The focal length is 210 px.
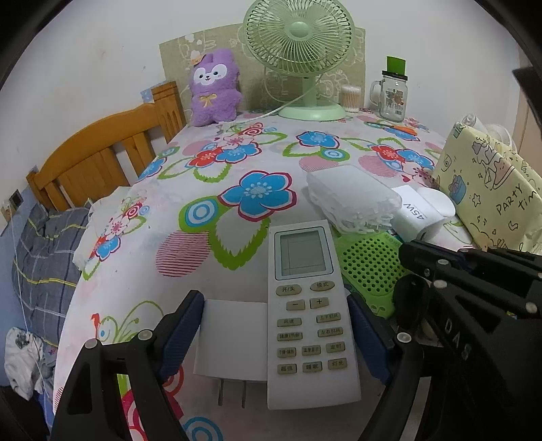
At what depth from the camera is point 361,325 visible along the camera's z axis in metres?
0.09

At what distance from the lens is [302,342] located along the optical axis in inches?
3.62

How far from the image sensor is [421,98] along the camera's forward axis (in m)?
0.47

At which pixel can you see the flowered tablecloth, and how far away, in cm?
(210, 190), 23.9 cm

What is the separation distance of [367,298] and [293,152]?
23.5 centimetres

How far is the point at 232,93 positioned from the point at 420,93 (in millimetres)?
639

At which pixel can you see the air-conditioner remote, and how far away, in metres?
[310,314], 0.101 metres

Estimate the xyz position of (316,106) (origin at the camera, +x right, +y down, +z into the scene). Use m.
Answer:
(0.105, -0.318, 0.427)

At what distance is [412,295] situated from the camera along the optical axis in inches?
4.40

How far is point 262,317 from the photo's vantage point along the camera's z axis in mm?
105

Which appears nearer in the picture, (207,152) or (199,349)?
(199,349)

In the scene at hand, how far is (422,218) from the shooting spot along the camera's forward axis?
144 millimetres

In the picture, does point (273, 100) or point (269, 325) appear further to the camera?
point (273, 100)

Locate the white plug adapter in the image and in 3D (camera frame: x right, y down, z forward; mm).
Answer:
(232, 341), at (-21, 54, 97)

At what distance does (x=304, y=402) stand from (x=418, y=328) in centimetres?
9.4

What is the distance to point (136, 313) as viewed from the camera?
134 millimetres

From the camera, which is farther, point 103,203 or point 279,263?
point 103,203

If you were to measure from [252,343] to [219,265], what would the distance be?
3.19 inches

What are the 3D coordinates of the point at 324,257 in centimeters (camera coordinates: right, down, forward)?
(3.1, 1.3, 12.6)

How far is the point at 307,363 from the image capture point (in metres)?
0.09
